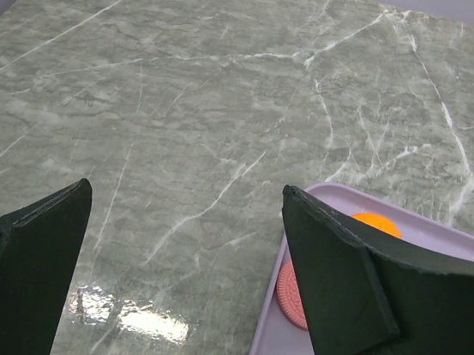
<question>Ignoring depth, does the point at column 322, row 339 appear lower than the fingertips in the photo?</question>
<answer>yes</answer>
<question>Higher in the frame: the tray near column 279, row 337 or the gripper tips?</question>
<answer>the gripper tips</answer>
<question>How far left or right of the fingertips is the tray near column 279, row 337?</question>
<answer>2.1 in to the right</answer>
